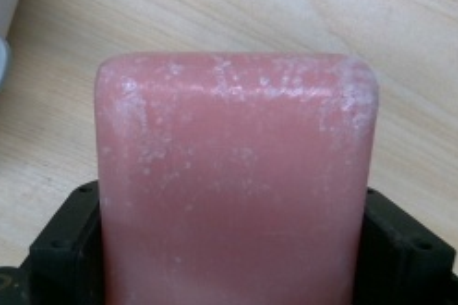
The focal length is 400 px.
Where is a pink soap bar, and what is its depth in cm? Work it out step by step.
Position in the image: (235, 132)
Endpoints: (102, 229), (359, 229)
Size in the image = 359 - 102 = 257 px
Actual size ~ 4.9 cm
Depth = focal length * actual size / size in the image = 400 * 4.9 / 257 = 7.6 cm
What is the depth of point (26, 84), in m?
0.168
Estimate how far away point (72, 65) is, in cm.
16.6
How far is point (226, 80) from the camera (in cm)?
6.8
